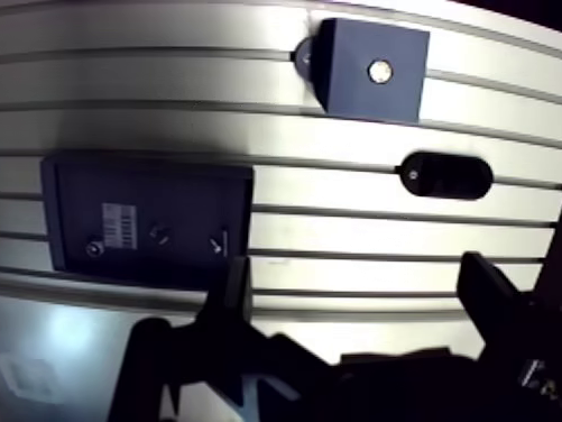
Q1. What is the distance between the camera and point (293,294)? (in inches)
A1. 18.7 inches.

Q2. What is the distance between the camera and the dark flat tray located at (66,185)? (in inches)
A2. 15.7 inches.

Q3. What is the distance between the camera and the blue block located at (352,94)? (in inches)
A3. 12.3 inches.

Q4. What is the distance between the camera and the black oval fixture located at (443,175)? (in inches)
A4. 15.6 inches.

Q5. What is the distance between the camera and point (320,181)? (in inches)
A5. 16.4 inches.

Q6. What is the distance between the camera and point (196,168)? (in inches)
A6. 15.2 inches.

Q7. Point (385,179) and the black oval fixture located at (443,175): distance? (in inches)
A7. 2.3 inches.

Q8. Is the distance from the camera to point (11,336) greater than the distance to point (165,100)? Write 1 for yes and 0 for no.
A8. 1

